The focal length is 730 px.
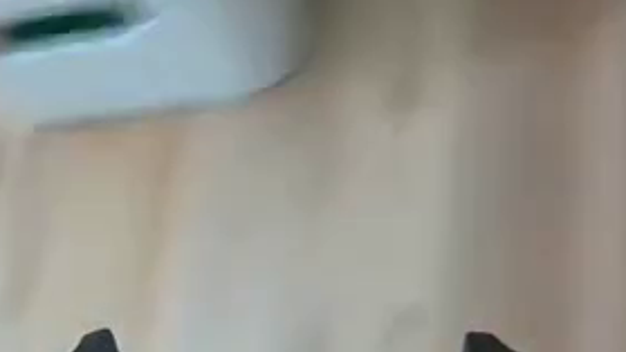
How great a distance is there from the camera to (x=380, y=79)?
0.822ft

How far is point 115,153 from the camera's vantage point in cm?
25.9

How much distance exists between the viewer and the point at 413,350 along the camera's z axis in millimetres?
209

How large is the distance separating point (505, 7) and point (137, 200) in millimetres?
138

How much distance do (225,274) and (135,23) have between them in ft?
0.269

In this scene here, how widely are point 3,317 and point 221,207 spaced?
0.282 feet

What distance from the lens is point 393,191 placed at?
23.2 cm

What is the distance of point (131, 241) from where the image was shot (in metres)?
0.242

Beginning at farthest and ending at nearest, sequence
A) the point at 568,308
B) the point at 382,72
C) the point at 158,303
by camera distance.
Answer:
the point at 382,72
the point at 158,303
the point at 568,308

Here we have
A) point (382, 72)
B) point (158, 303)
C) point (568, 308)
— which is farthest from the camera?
point (382, 72)

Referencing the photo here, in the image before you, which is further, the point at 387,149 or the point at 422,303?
the point at 387,149

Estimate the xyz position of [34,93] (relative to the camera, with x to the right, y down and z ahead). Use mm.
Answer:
(-93, -28, 235)

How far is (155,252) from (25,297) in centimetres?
5.0

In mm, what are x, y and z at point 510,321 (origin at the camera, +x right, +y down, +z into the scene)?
(54, 41, 208)

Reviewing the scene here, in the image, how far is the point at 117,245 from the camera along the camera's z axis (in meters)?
0.243

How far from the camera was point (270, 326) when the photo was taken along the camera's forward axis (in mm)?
220

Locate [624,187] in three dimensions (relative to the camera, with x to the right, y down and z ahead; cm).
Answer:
(8.7, 0.4, 21.9)

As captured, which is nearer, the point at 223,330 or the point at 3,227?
the point at 223,330

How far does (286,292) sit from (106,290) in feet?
0.204

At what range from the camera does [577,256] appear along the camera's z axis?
21.3cm

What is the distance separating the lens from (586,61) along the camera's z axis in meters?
0.239

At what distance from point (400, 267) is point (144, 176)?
0.312 feet

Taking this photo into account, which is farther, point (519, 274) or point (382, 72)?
point (382, 72)
